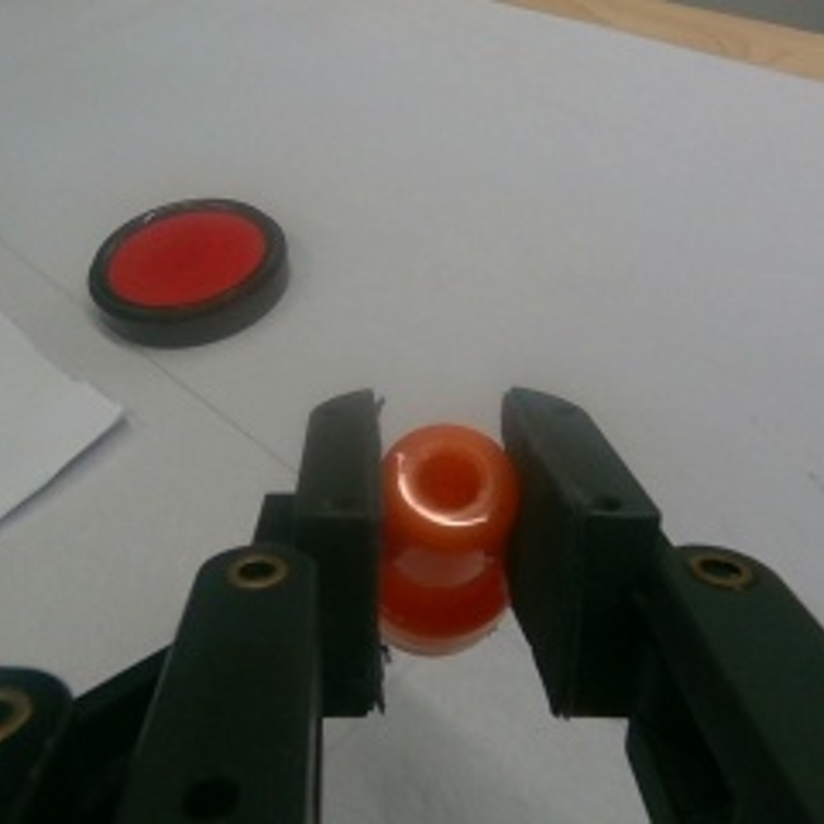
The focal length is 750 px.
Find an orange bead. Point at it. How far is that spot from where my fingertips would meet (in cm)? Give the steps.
Where the fingertips would meet: pixel (435, 454), depth ≈ 11.2 cm
Orange bead: pixel (451, 485), depth ≈ 9.4 cm
Ahead = object depth − fingertip depth = 9.4 − 11.2 = -1.8 cm
Right of the fingertips ≈ 0.1 cm
Down from the fingertips ≈ 0.3 cm
Total distance = √(ahead² + right² + down²) = √((-1.8)² + 0.1² + 0.3²) = 1.8 cm
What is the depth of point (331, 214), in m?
0.292
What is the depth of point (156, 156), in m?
0.334
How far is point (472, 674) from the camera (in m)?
0.166
